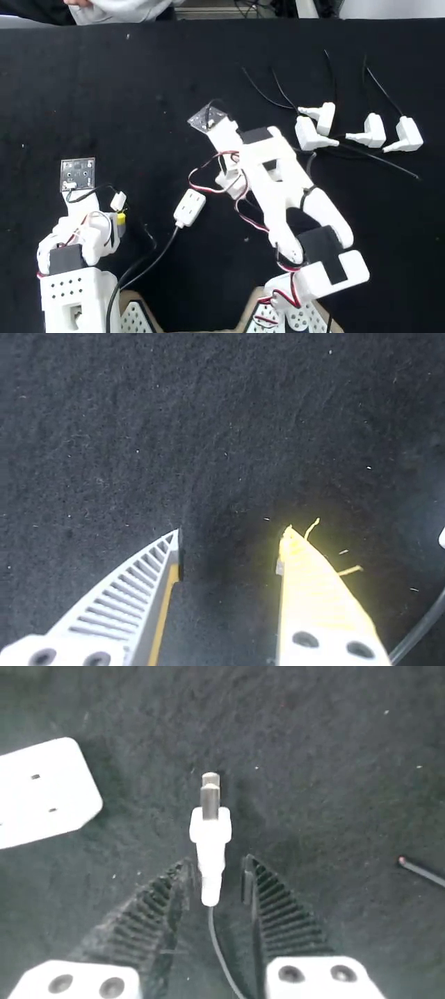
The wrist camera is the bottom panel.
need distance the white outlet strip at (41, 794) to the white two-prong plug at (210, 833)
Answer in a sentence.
The real-world distance between the white outlet strip at (41, 794) and the white two-prong plug at (210, 833) is approximately 0.060 m.
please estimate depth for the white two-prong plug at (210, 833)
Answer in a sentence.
Looking through the camera, the white two-prong plug at (210, 833) is about 0.105 m away.
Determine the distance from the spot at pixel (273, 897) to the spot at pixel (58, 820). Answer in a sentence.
The spot at pixel (58, 820) lies at a distance from the spot at pixel (273, 897) of about 0.080 m.
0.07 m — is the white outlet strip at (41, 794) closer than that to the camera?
No
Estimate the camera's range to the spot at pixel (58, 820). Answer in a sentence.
The spot at pixel (58, 820) sits 0.113 m from the camera.
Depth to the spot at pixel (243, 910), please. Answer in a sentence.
By my estimate, the spot at pixel (243, 910) is 0.148 m from the camera.
